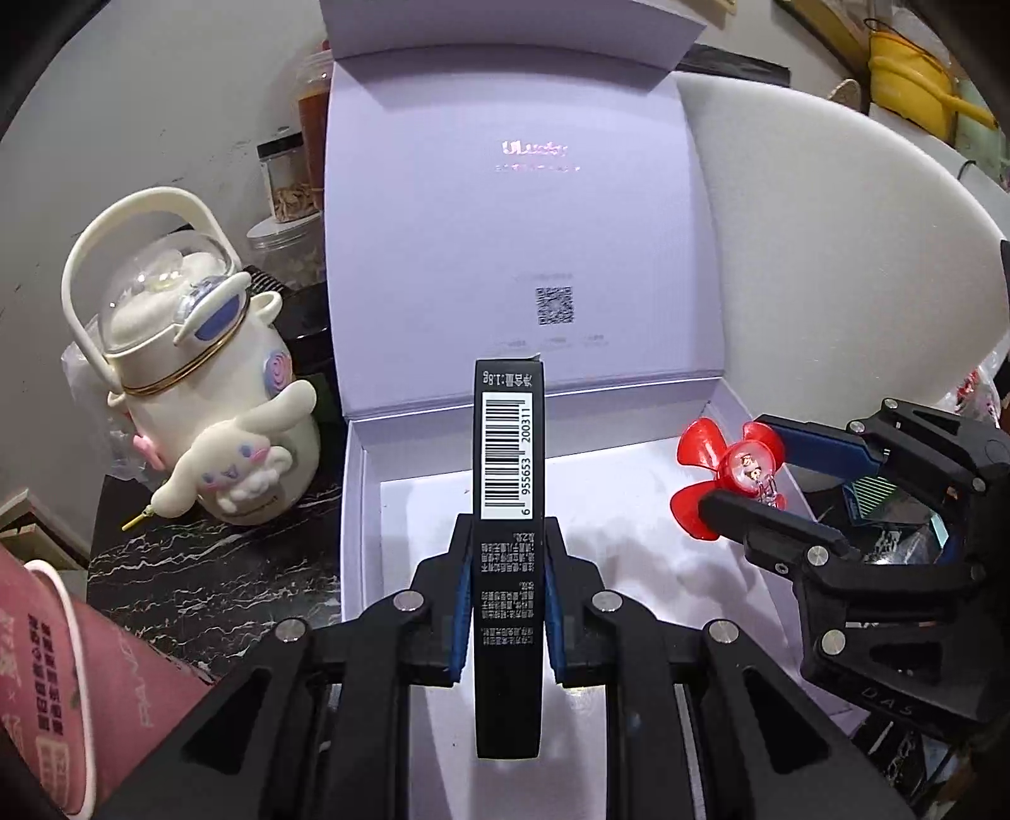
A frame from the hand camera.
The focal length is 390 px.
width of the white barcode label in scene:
1.3 cm
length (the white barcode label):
3.2 cm
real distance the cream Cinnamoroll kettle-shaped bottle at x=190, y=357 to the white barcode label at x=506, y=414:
13.0 cm
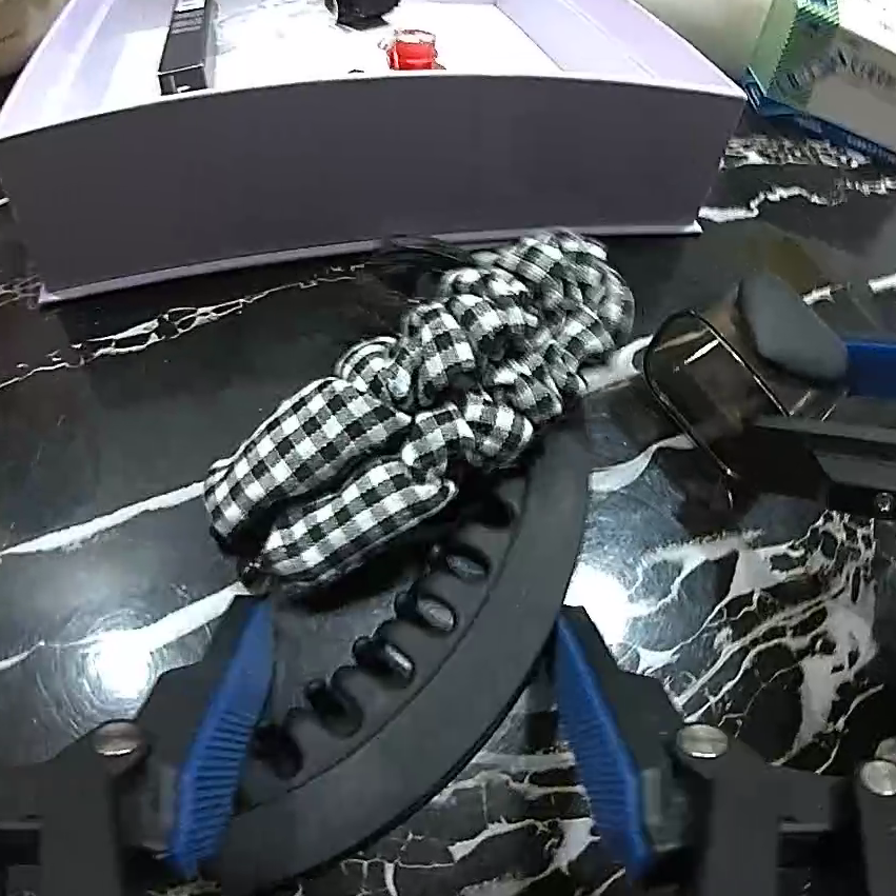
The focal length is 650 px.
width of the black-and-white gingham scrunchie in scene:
3.1 cm
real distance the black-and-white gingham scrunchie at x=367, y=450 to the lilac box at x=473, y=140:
10.0 cm
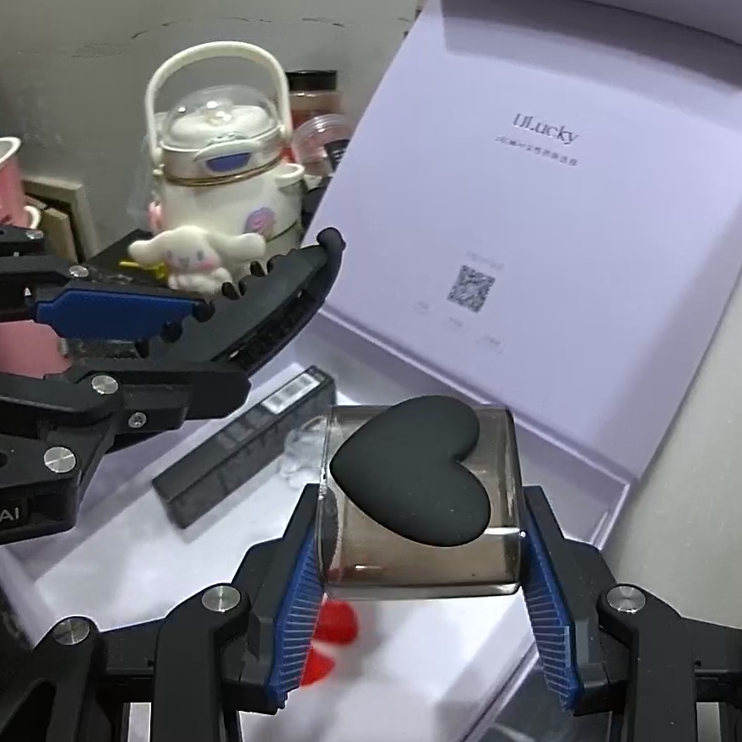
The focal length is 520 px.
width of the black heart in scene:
2.6 cm
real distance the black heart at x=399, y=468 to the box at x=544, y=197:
17.7 cm
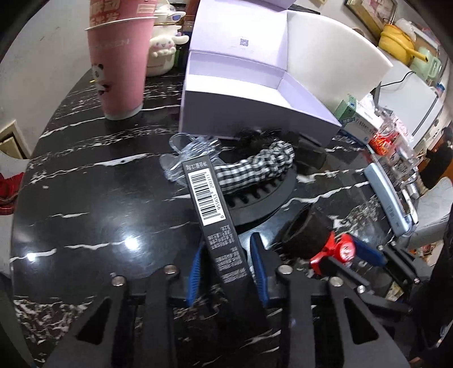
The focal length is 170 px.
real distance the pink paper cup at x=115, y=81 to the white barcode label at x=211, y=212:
18.2 cm
